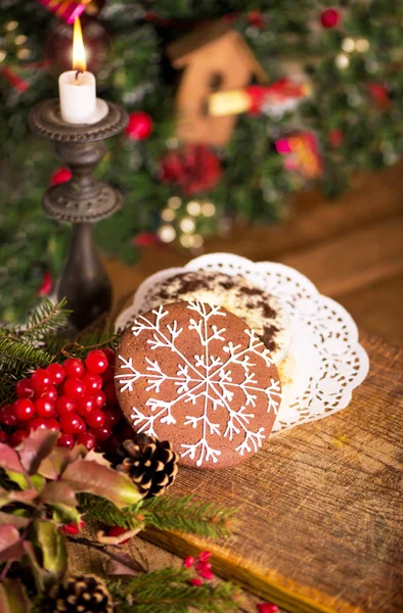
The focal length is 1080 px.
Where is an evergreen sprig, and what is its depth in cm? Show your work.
Location: (164, 515)
Edges: (80, 505), (231, 519)
Size in pixels = sqrt((231 - 80)^2 + (519 - 505)^2) = 152 px
Actual size ≈ 7.2 cm
Distance from the camera = focal length * actual size / size in pixels = 1080 * 7.2 / 152 = 51.2 cm
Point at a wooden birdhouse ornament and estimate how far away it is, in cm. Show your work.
Location: (208, 77)
Edges: (197, 142), (221, 21)
Size in pixels = sqrt((221 - 197)^2 + (142 - 21)^2) = 123 px
Actual size ≈ 9.8 cm
Distance from the camera = focal length * actual size / size in pixels = 1080 * 9.8 / 123 = 86.0 cm
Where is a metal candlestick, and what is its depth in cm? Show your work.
Location: (80, 203)
Edges: (55, 99), (88, 324)
Size in pixels = sqrt((88 - 55)^2 + (324 - 99)^2) = 227 px
Actual size ≈ 12.9 cm
Distance from the camera = focal length * actual size / size in pixels = 1080 * 12.9 / 227 = 61.4 cm
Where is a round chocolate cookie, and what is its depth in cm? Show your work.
Location: (198, 383)
Edges: (135, 322), (260, 442)
Size in pixels = sqrt((260 - 135)^2 + (442 - 322)^2) = 173 px
Actual size ≈ 8.8 cm
Distance from the camera = focal length * actual size / size in pixels = 1080 * 8.8 / 173 = 54.9 cm
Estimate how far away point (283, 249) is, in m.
1.059
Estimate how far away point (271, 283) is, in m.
0.648
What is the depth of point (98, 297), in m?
0.652
